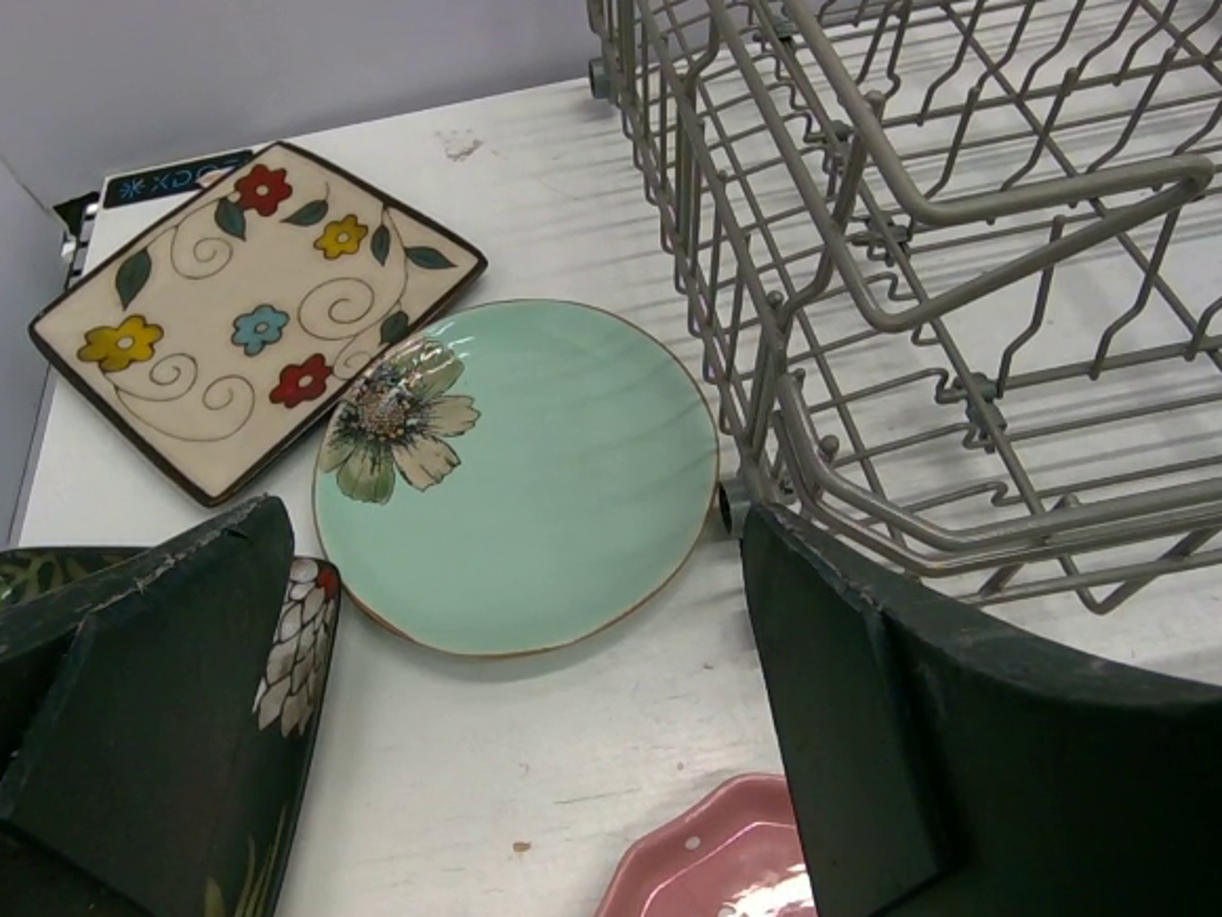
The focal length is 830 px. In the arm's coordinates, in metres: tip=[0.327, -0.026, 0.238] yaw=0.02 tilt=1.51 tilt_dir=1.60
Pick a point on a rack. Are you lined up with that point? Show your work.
Rack: pixel (932, 167)
Spot straight below the gripper: (593, 791)
Offset right in the picture: about 0.214 m
Offset up in the picture: about 0.338 m
Picture right, in the arm's axes = (cos(yaw), sin(yaw)) = (cos(0.02), sin(0.02)) = (1.000, 0.020)
Picture up, in the arm's axes = (-sin(yaw), cos(yaw)) = (-0.020, 1.000)
Move = offset right * picture right + offset up * picture up = 0.214 * (1.000, 0.020) + 0.338 * (-0.020, 1.000) = (0.207, 0.342) m
Goal = tip + move = (0.327, -0.026) + (0.207, 0.342) = (0.534, 0.316) m
Length of the move = sqrt(0.207^2 + 0.342^2) = 0.400 m
Lined up (within 0.02 m)? 0.400 >= 0.02, so no
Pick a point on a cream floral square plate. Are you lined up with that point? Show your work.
Cream floral square plate: pixel (228, 324)
Spot straight below the gripper: (593, 791)
Offset right in the picture: about -0.212 m
Offset up in the picture: about 0.265 m
Picture right, in the arm's axes = (cos(yaw), sin(yaw)) = (cos(0.02), sin(0.02)) = (1.000, 0.020)
Picture up, in the arm's axes = (-sin(yaw), cos(yaw)) = (-0.020, 1.000)
Move = offset right * picture right + offset up * picture up = -0.212 * (1.000, 0.020) + 0.265 * (-0.020, 1.000) = (-0.217, 0.261) m
Goal = tip + move = (0.327, -0.026) + (-0.217, 0.261) = (0.110, 0.235) m
Length of the move = sqrt((-0.217)^2 + 0.261^2) = 0.339 m
Lined up (within 0.02 m)? 0.339 >= 0.02, so no
